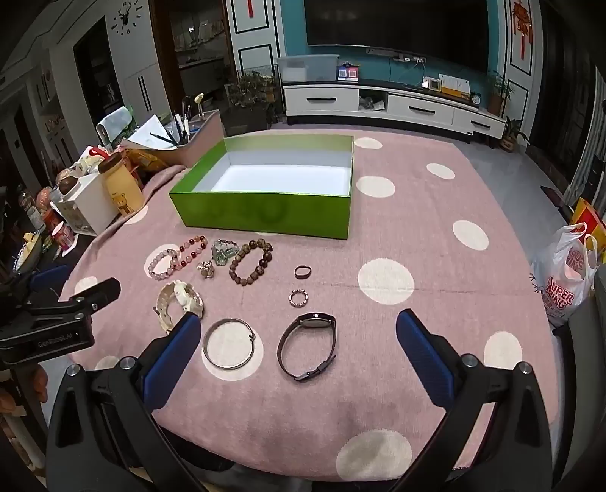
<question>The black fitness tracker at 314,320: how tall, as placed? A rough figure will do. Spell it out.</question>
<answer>Three centimetres.</answer>
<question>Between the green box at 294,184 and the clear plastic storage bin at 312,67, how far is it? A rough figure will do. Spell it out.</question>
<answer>One hundred sixty-three centimetres.</answer>
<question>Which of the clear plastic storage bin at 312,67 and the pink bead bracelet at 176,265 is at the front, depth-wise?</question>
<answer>The pink bead bracelet.</answer>
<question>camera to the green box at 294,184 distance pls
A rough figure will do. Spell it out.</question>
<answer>Forty-two centimetres.</answer>
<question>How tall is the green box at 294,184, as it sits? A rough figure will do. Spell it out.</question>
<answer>Seven centimetres.</answer>
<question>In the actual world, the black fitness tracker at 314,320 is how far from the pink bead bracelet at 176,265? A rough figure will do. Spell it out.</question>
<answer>Twenty-two centimetres.</answer>
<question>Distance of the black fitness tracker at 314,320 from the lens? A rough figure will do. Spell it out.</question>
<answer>Twenty-two centimetres.</answer>
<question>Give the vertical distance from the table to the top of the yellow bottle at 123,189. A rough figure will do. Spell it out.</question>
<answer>Thirteen centimetres.</answer>
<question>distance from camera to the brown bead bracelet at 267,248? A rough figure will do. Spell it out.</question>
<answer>Thirty-two centimetres.</answer>
